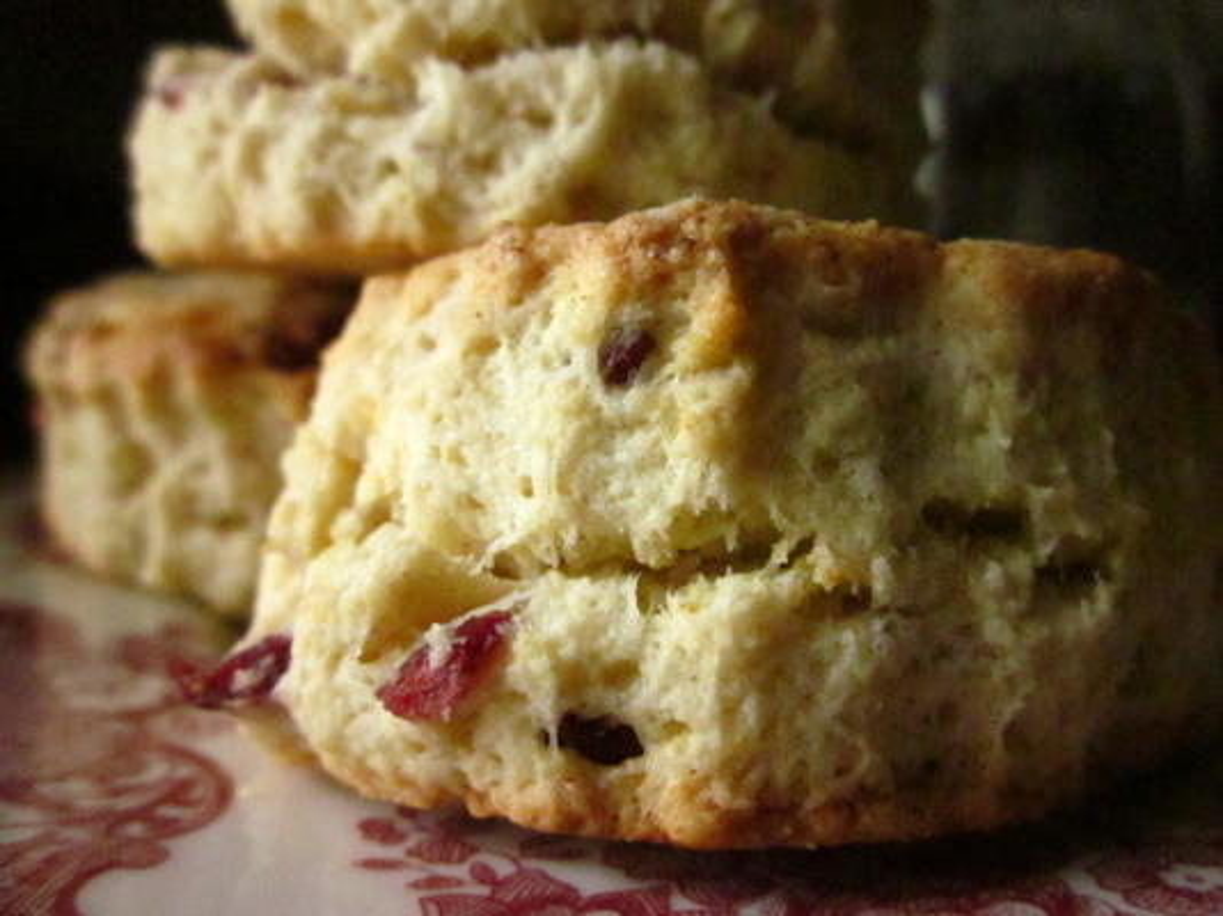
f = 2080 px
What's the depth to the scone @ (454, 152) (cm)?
15.9 cm

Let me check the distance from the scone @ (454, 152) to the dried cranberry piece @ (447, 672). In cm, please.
4.2 cm

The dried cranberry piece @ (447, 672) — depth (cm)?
14.0 cm

